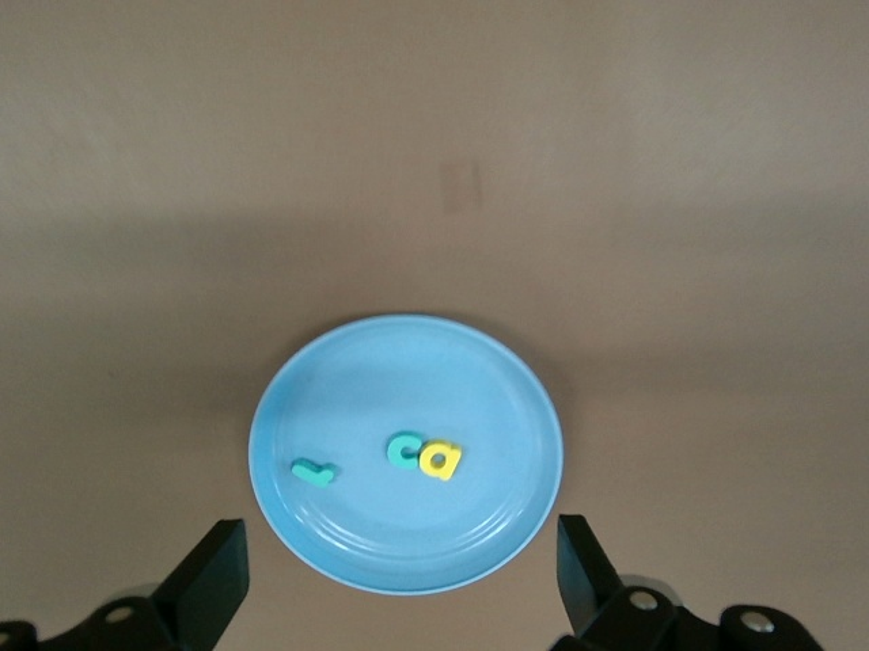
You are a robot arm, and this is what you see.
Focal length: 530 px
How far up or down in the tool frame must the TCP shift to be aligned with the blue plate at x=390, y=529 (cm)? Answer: down by 9.3
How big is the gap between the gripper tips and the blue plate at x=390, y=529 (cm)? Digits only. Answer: 21.6
